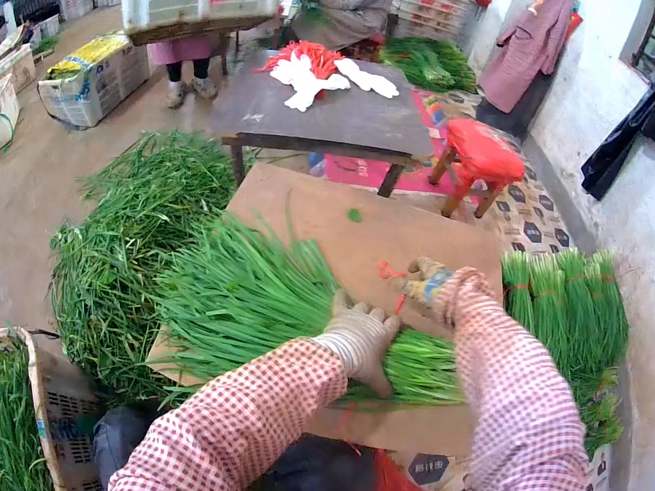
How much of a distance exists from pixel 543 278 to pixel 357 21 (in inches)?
62.98

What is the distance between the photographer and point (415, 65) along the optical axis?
5.839 ft

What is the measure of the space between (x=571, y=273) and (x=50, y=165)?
104.01 inches

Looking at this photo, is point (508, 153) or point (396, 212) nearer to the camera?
point (396, 212)

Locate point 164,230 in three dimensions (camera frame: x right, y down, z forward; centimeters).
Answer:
(-51.5, -4.2, 84.3)

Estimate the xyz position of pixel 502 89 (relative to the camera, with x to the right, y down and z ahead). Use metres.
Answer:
(1.113, -0.957, 1.447)

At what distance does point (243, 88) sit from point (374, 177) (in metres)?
0.694

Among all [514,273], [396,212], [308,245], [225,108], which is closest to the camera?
[308,245]

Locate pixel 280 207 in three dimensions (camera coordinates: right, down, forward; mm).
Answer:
(-94, -76, 585)

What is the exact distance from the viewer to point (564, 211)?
4.293ft

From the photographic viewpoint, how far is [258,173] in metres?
0.623

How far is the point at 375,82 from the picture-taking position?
2.812 ft

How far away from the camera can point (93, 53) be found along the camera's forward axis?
38.88 inches

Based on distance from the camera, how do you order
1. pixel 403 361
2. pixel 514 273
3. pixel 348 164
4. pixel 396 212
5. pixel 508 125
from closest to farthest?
pixel 403 361 → pixel 396 212 → pixel 514 273 → pixel 348 164 → pixel 508 125

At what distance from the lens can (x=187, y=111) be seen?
1.366m

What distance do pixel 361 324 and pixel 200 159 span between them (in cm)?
104.4

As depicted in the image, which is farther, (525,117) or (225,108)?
(525,117)

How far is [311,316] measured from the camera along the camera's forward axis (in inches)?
17.17

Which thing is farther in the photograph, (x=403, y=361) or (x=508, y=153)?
(x=508, y=153)

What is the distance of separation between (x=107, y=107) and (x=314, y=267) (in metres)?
1.643

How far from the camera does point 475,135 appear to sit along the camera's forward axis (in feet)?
3.020

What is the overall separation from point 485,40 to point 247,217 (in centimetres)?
224.8

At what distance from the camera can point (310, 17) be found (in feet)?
4.101
